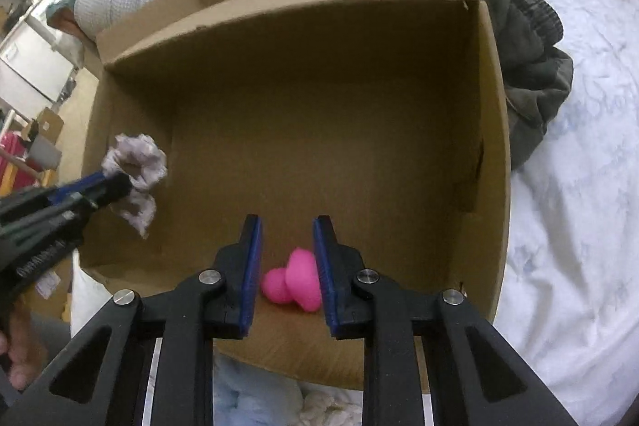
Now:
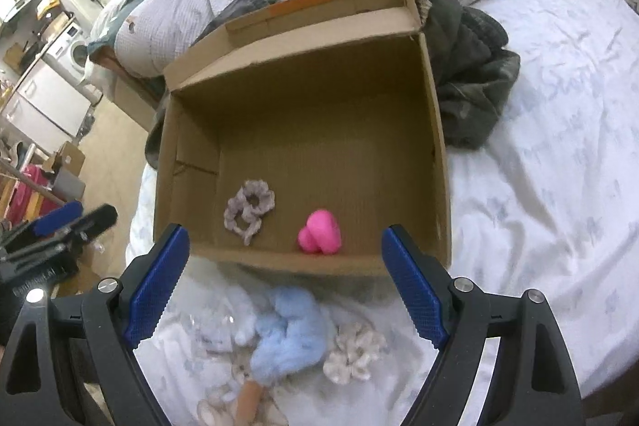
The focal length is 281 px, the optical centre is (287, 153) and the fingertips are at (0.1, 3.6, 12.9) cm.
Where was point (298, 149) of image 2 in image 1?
[272, 148]
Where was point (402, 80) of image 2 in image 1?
[430, 61]
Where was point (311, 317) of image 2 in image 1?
[269, 395]
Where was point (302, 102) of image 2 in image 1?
[280, 84]
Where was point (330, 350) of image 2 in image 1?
out of view
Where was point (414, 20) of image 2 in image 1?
out of view
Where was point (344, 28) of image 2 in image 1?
out of view
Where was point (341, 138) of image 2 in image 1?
[333, 139]
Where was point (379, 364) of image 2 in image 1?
out of view
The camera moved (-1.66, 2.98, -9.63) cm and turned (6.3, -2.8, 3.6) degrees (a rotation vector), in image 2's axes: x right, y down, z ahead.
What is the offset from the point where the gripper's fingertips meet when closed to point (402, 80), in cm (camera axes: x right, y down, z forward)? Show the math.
Match in image 1: (430, 61)
Lens distortion: large, but it has little effect on this depth
With the camera's turn undone = (430, 61) rotated by (-6.3, 2.8, -3.6) degrees = (438, 83)
Disparity in x = 438 - 402 = 36 px
Pixels from centre = 438 - 287 = 151 px
Depth = (focal length * move right - pixels from centre * move ahead) / disparity = (281 * (-1.66) - 151 * (-9.63)) / 36 = (-466.46 - (-1454.13)) / 36 = 987.67 / 36 = 27.4 cm
Right of the camera ~ 12.2 cm
Down from the camera ~ -7.8 cm
Offset = (right, down, depth) - fingertips = (12.2, -7.8, 27.4) - (0.1, 3.6, 12.9) = (12.1, -11.4, 14.5) cm
Between the fingers? no
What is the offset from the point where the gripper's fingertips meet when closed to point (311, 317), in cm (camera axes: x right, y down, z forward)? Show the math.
Match in image 1: (269, 395)
Lens distortion: too large to triangulate
Depth ~ 21.0 cm
Right of the camera ~ 2.1 cm
Down from the camera ~ 14.0 cm
Offset = (right, down, depth) - fingertips = (2.1, 14.0, 21.0) - (0.1, 3.6, 12.9) = (2.0, 10.4, 8.1) cm
Between the fingers? no
